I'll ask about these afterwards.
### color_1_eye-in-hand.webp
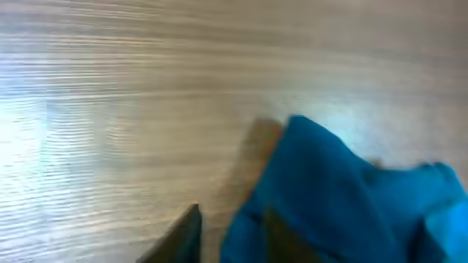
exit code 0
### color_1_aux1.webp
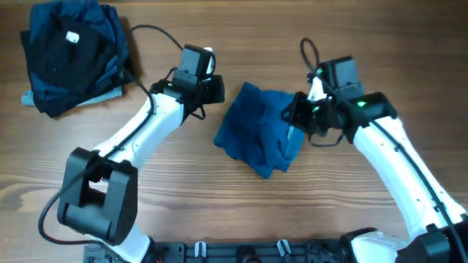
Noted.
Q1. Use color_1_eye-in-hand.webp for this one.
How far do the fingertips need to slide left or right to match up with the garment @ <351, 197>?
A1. Right by 10.2 centimetres

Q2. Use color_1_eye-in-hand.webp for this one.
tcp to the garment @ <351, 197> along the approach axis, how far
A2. Approx. 8.9 centimetres

